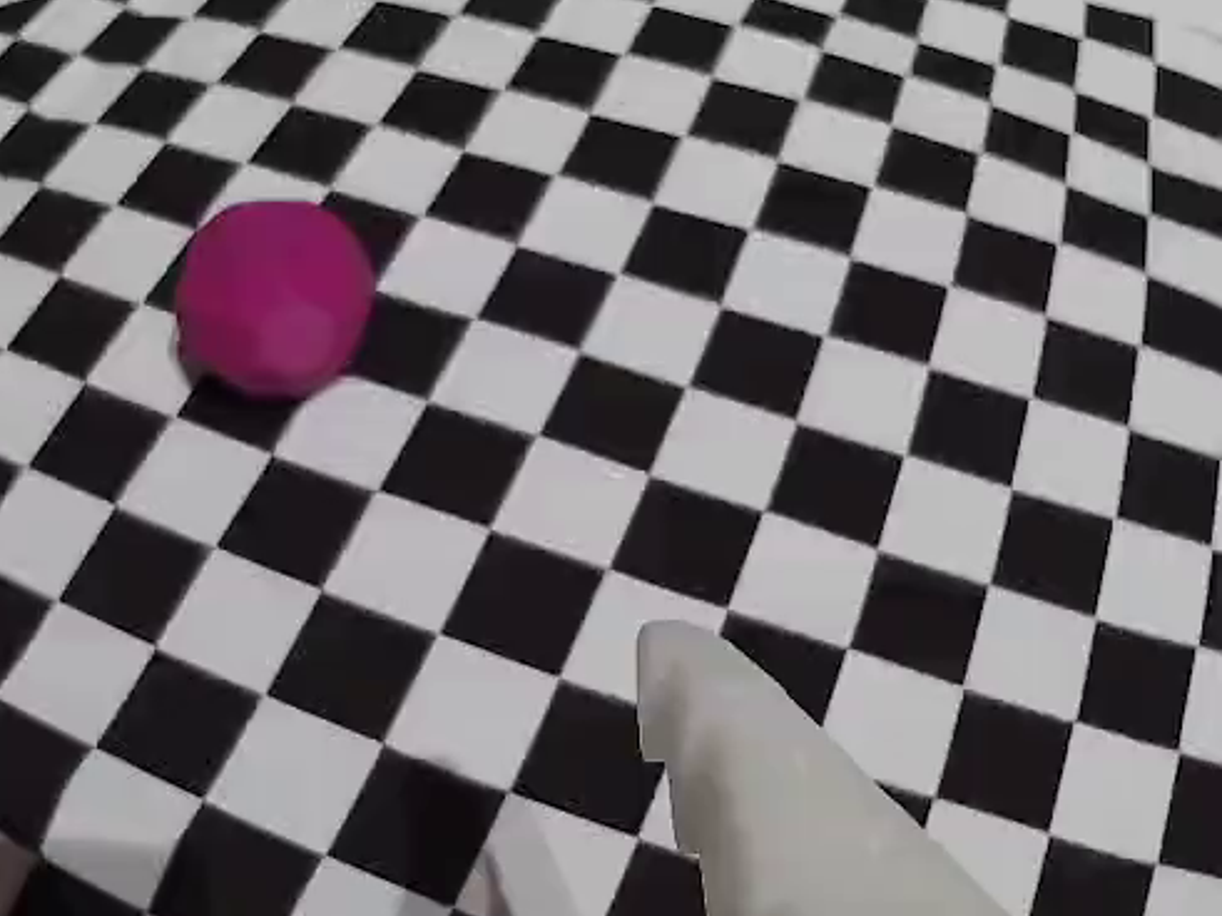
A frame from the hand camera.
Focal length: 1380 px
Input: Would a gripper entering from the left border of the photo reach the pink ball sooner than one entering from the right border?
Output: yes
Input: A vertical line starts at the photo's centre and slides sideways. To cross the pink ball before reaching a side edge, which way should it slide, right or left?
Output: left
